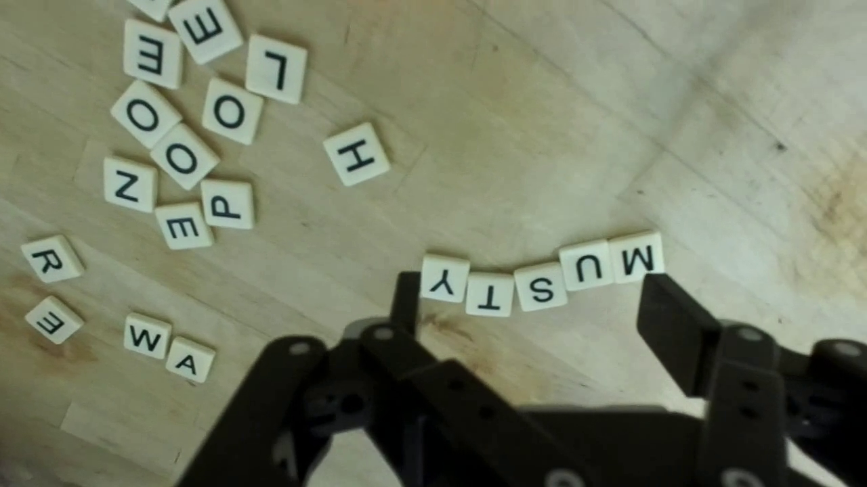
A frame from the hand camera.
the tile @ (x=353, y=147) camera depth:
18cm
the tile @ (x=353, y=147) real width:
2cm
